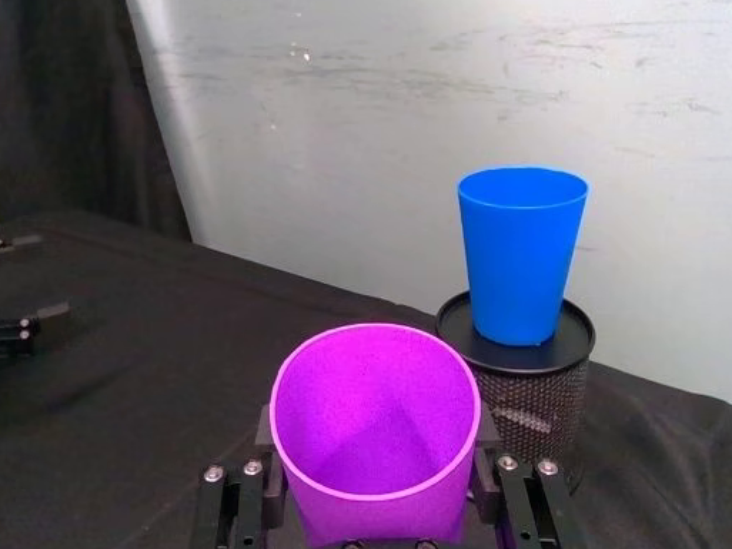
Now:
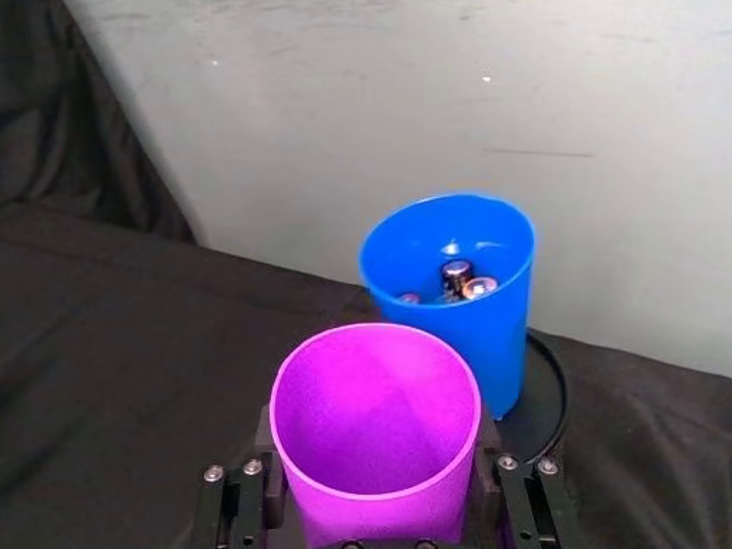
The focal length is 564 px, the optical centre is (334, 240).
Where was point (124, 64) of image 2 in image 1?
[187, 117]
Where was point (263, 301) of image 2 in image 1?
[305, 303]
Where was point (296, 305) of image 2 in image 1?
[335, 309]
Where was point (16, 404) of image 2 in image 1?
[66, 349]
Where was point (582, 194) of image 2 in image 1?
[582, 285]
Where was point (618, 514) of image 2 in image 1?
[617, 475]
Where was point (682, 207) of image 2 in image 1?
[668, 307]
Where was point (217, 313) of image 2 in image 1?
[262, 306]
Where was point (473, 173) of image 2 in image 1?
hidden
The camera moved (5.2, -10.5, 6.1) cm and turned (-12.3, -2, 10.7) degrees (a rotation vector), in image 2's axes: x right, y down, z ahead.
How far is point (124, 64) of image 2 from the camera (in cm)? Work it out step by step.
Match in image 1: (187, 117)
Lens distortion: small
With the camera's turn undone = (187, 117) rotated by (12.3, 2, -10.7) degrees = (165, 15)
Disparity in y = 15 - 64 = -49 px
Pixels from centre = 15 - 240 = -225 px
Depth = (focal length * move down - pixels from centre * move ahead) / disparity = (564 * (-10.5) - (-225) * 6.1) / (-49) = (-5922 - (-1372.5)) / (-49) = -4549.5 / (-49) = 92.8 cm
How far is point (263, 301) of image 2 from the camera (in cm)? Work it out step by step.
Match in image 1: (305, 303)
Lens distortion: small
With the camera's turn undone = (305, 303) rotated by (12.3, 2, -10.7) degrees = (326, 185)
Disparity in y = 185 - 301 = -116 px
Pixels from centre = 185 - 240 = -55 px
Depth = (focal length * move down - pixels from centre * move ahead) / disparity = (564 * (-10.5) - (-55) * 6.1) / (-116) = (-5922 - (-335.5)) / (-116) = -5586.5 / (-116) = 48.2 cm
